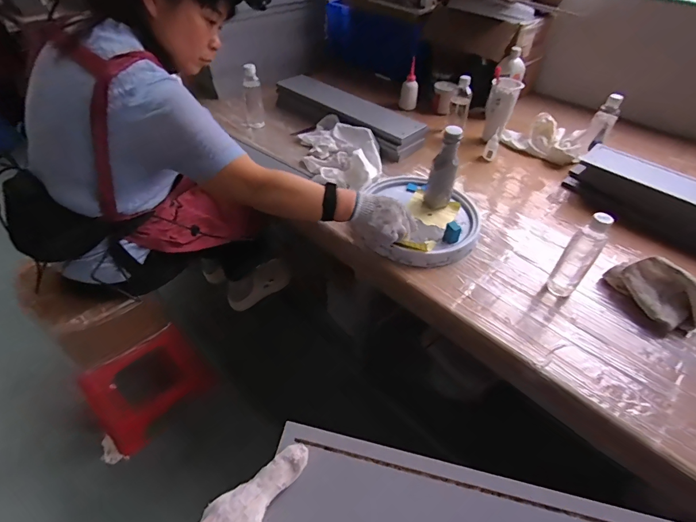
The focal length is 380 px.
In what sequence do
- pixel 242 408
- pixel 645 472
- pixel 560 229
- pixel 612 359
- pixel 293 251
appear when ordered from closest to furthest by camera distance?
pixel 645 472 < pixel 612 359 < pixel 560 229 < pixel 242 408 < pixel 293 251

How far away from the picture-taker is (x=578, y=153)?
119.1 centimetres

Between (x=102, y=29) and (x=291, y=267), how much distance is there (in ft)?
3.554

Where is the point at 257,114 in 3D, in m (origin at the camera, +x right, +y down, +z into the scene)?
(-0.309, -0.503, 1.299)

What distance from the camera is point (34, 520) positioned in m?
1.220

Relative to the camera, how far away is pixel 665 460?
58.8 centimetres

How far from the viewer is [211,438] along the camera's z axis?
1298mm

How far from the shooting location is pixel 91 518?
1.146m

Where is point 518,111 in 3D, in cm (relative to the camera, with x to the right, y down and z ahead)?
(78.8, -69.0, 175.7)

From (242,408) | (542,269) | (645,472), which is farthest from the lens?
(242,408)

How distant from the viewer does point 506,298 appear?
2.641 ft

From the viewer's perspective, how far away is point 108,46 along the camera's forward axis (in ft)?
2.264

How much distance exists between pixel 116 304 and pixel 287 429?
2.586ft

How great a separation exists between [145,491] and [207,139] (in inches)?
45.60

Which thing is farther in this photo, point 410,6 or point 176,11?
point 410,6

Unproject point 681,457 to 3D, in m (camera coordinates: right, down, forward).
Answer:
(0.513, 0.303, 0.584)

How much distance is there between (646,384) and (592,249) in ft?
0.836

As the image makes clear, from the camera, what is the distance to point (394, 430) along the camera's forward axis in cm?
136.8

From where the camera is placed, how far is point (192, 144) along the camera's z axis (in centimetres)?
72.1

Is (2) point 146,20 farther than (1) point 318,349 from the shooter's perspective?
No

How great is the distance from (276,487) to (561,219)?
0.991 m

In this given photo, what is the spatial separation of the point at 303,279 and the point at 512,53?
3.812ft

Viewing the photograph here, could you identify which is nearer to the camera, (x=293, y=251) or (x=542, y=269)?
(x=542, y=269)
